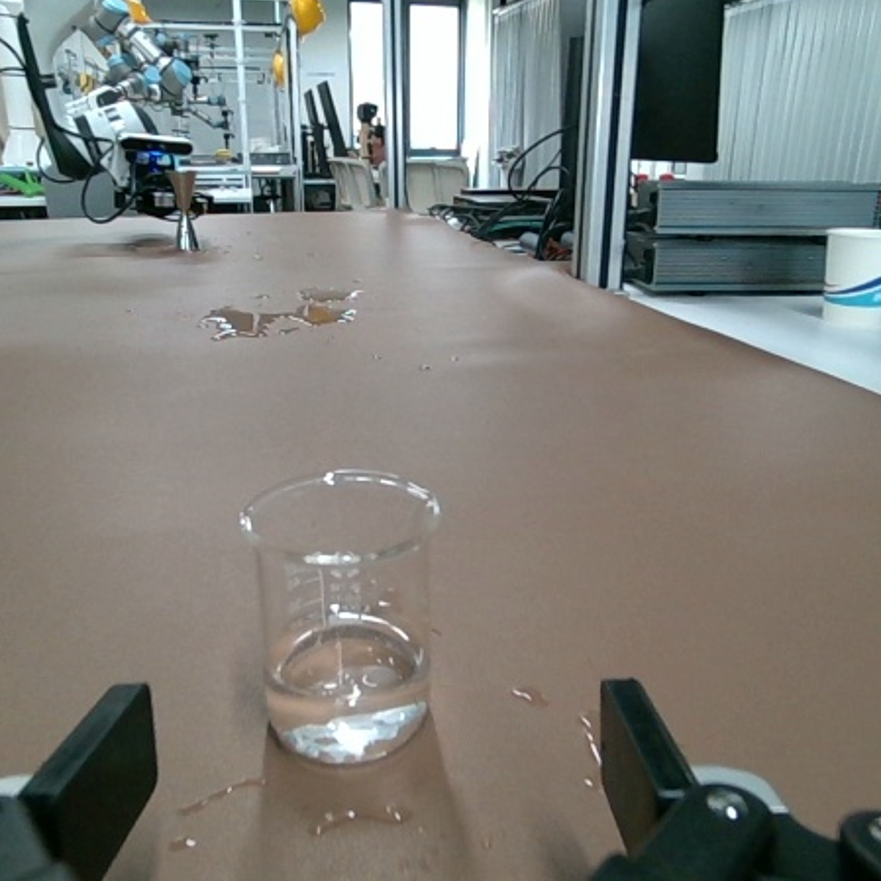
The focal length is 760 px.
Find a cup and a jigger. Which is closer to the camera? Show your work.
Cup: at (340, 538), depth ≈ 24.3 cm
Jigger: at (183, 179), depth ≈ 110.0 cm
Compare the depths: 24.3 < 110.0
Closer to the camera: cup
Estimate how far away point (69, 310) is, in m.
0.732
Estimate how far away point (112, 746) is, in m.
0.129
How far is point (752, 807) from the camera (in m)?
0.102
